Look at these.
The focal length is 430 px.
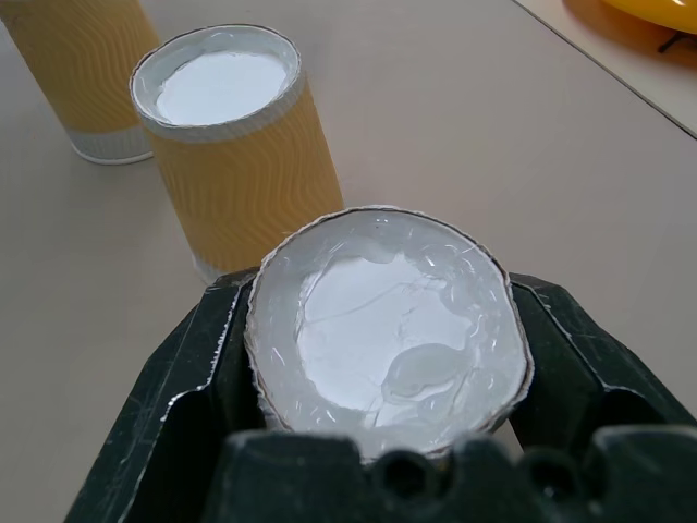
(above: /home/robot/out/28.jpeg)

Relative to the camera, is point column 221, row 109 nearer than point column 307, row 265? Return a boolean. false
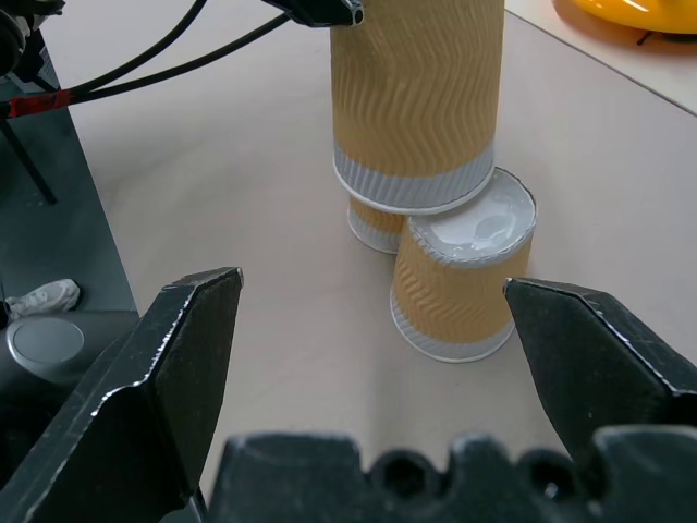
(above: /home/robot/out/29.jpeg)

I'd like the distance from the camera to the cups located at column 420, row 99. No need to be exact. 6 inches
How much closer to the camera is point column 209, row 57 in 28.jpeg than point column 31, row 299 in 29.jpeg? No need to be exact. 38 inches
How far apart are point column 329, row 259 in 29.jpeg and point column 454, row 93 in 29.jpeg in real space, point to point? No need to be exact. 6 inches
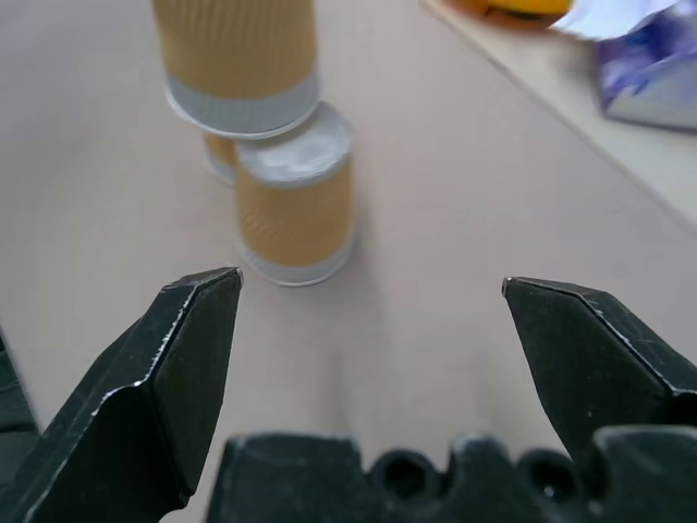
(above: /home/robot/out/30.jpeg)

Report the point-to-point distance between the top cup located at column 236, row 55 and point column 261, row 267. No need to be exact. 5 inches
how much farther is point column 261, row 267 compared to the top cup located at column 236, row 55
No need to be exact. 3 inches
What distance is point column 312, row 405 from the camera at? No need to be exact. 8 inches
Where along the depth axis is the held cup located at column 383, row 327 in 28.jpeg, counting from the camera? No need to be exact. 3 inches
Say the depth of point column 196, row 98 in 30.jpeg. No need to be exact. 7 inches
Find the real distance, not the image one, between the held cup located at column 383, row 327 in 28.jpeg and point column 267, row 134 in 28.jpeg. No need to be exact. 3 inches
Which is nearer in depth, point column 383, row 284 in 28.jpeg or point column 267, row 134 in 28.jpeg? point column 383, row 284 in 28.jpeg
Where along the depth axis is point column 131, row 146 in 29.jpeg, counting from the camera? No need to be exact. 14 inches
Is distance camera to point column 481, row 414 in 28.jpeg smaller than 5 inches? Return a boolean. true
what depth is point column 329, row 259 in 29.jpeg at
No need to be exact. 10 inches
